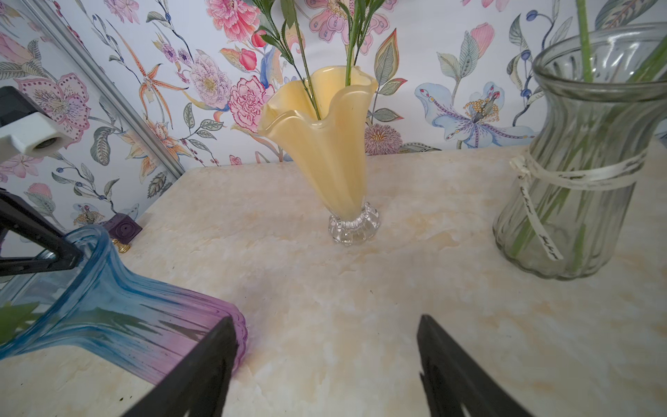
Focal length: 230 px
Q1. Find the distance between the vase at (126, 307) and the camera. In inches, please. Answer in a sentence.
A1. Its depth is about 8.3 inches.

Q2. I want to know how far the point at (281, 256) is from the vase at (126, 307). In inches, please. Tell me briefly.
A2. Roughly 9.2 inches.

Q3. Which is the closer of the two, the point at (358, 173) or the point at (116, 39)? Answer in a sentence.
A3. I'd say the point at (358, 173).

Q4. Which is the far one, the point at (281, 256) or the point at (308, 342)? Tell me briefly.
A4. the point at (281, 256)

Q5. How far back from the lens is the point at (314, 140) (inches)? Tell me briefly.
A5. Roughly 9.7 inches.

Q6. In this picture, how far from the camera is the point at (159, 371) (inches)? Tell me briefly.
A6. 8.3 inches.

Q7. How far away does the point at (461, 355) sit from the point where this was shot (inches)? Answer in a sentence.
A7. It's roughly 2.9 inches from the lens.

